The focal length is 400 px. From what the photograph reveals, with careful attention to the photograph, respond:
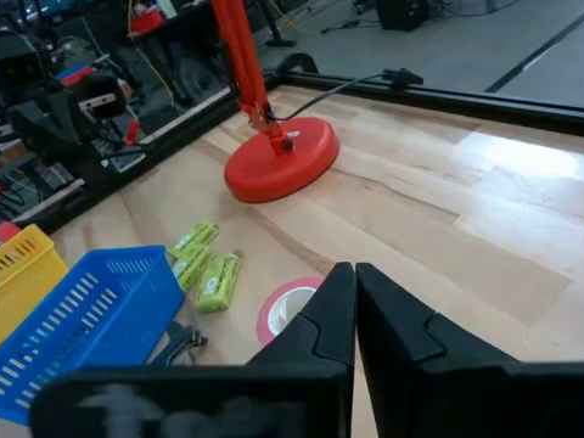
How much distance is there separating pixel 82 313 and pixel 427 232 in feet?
1.05

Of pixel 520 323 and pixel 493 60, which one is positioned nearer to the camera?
pixel 520 323

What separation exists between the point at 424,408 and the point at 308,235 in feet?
1.03

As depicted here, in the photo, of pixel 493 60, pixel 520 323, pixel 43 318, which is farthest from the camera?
pixel 493 60

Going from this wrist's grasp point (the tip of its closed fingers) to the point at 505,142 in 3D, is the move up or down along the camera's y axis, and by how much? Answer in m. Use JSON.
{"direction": "up", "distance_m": 0.090}

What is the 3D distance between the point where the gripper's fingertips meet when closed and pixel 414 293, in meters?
0.18

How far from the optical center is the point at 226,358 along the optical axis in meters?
0.30

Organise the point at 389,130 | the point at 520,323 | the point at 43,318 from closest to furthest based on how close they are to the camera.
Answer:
the point at 520,323 → the point at 43,318 → the point at 389,130

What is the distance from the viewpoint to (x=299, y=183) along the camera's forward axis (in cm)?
43.4

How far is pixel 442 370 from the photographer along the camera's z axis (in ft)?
0.18

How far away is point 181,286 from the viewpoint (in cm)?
37.9

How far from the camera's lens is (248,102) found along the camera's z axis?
0.43 m

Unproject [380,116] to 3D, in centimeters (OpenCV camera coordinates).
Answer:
(11.2, -13.0, 49.4)

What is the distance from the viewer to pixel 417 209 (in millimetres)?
336

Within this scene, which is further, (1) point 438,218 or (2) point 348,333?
(1) point 438,218

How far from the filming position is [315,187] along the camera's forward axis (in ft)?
1.41

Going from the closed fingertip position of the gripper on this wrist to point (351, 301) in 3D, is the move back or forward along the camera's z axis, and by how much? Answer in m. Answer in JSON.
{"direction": "back", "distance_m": 0.026}

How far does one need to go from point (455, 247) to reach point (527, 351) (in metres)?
0.09

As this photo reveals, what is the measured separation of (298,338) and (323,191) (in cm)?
35.7

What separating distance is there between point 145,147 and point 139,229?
0.24 m

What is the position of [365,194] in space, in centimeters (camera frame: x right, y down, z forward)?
(7.3, -2.5, 38.6)

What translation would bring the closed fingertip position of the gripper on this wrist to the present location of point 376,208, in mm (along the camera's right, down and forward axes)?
(59, -28, 253)

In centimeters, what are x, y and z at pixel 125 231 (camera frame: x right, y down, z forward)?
(-22.0, 1.7, 54.7)

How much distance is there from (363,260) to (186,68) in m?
3.82

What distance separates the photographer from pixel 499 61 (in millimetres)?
2176

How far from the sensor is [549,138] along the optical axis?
1.097 feet

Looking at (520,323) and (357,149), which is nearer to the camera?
(520,323)
